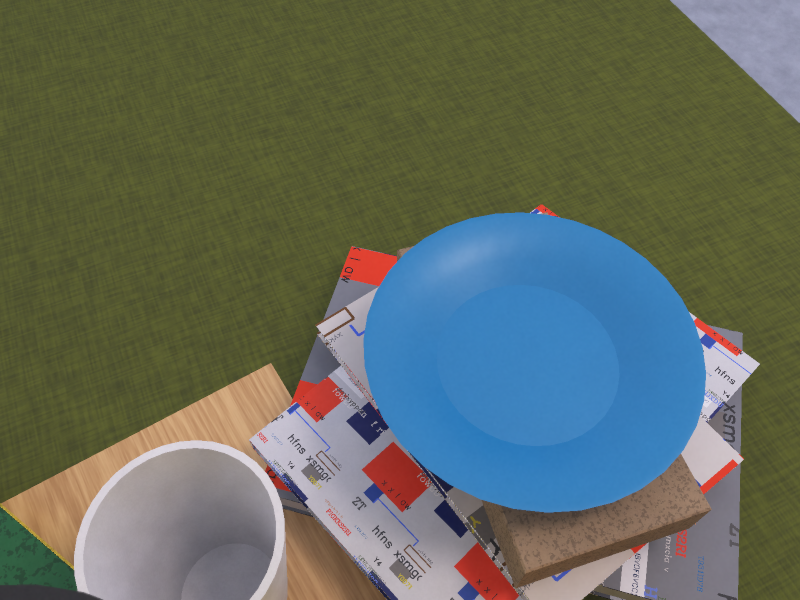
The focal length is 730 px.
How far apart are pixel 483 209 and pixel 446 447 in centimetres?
20.7

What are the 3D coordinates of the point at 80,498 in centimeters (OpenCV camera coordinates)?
(-15.4, 9.6, 35.3)

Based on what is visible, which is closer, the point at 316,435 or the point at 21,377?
the point at 316,435

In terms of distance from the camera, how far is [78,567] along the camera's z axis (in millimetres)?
245

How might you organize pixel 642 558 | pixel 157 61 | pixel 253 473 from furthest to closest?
pixel 157 61, pixel 642 558, pixel 253 473

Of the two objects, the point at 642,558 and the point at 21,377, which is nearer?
the point at 642,558

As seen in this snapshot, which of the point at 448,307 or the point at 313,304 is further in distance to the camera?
the point at 313,304

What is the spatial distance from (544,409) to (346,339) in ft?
0.34

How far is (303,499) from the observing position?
32.4 cm

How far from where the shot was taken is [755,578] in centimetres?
33.6

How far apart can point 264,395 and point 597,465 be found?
0.18 m

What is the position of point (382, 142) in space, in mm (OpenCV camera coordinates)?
(-12, -104, 485)

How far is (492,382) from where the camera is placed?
0.31 m

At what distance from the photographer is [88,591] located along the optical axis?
241 mm

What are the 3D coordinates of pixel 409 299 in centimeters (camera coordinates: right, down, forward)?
(0.4, 0.0, 32.2)

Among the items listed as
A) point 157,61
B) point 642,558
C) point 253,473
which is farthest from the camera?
point 157,61

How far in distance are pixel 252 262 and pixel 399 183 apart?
4.20 inches

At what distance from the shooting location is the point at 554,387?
0.31m

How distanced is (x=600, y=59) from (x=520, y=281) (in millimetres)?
271

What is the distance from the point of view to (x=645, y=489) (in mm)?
290

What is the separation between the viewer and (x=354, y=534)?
0.32m

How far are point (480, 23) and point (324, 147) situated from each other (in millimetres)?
170

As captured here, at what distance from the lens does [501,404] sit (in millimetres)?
305
